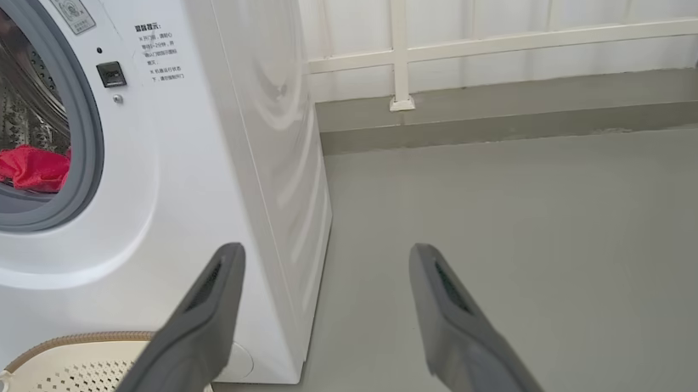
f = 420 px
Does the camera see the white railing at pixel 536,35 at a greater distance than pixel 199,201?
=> Yes
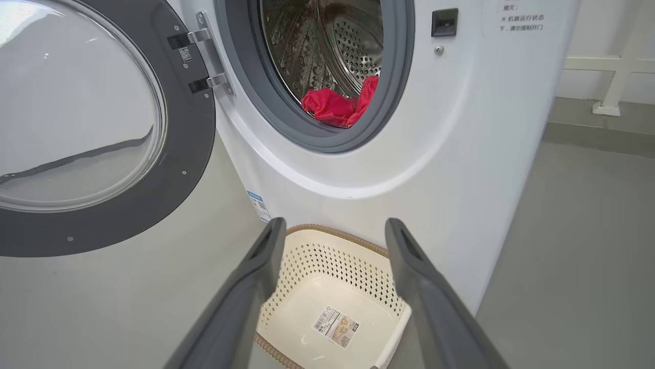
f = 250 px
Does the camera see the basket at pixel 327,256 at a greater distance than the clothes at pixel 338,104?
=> Yes
